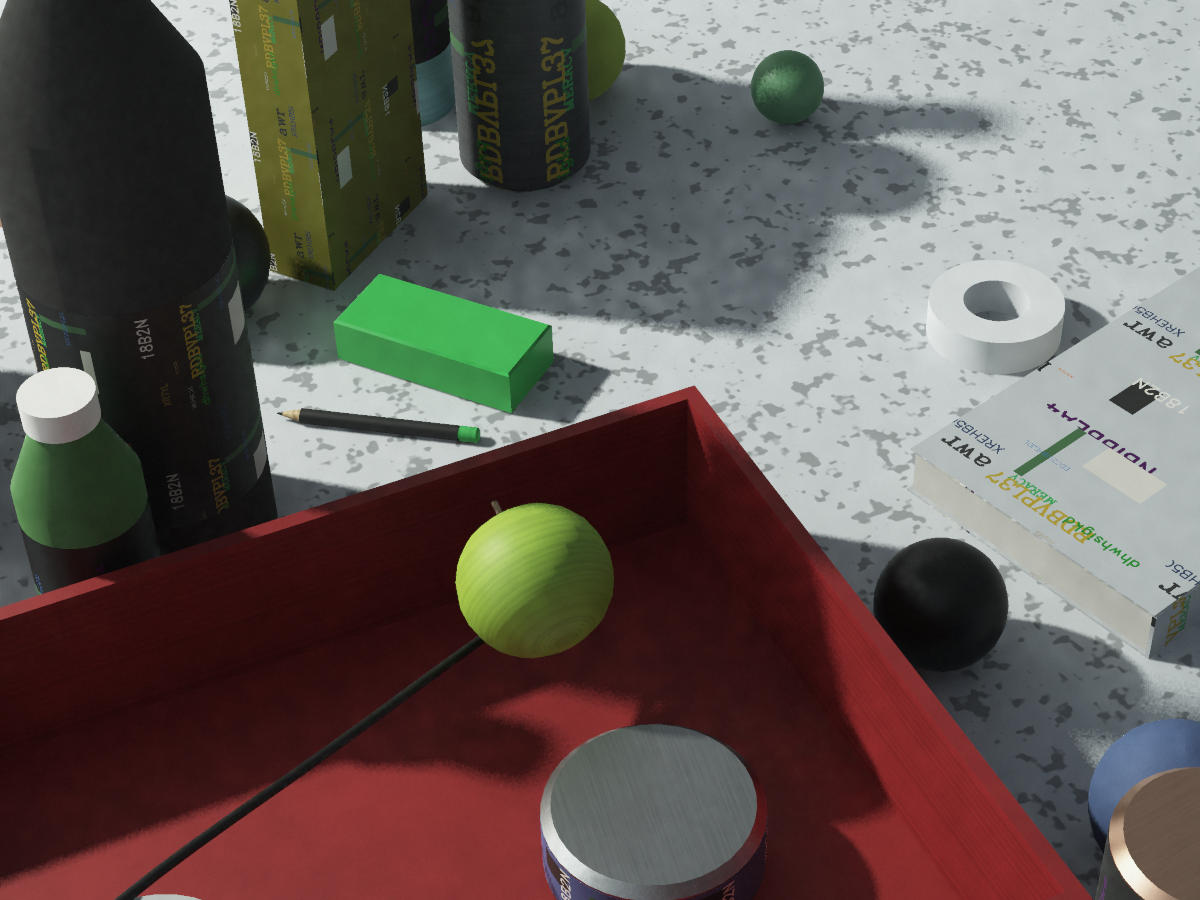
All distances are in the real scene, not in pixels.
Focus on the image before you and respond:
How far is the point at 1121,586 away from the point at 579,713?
0.756ft

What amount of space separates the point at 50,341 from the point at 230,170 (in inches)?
13.49

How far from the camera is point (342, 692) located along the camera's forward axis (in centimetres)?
94.8

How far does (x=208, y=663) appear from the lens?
0.945 metres

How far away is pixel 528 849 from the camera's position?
2.902 feet

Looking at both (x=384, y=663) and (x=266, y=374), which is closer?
(x=384, y=663)

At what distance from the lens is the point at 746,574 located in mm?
969

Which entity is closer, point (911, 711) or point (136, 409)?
point (911, 711)

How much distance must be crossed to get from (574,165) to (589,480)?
28.9 cm

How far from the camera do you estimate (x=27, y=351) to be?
112.7cm

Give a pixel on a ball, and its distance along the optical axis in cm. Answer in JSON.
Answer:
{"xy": [787, 87], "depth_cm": 123.0}

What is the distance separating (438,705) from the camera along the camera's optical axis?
942 mm

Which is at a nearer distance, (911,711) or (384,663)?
(911,711)

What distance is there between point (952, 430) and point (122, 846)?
0.403 m

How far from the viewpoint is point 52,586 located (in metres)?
0.914

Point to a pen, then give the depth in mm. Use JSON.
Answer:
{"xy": [384, 424], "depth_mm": 1069}

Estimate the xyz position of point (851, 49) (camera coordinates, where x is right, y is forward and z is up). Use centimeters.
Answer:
(14.4, 131.4, 22.9)

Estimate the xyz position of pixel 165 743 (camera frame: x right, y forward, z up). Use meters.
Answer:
(-0.176, 0.930, -0.119)

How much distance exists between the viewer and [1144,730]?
84.9cm
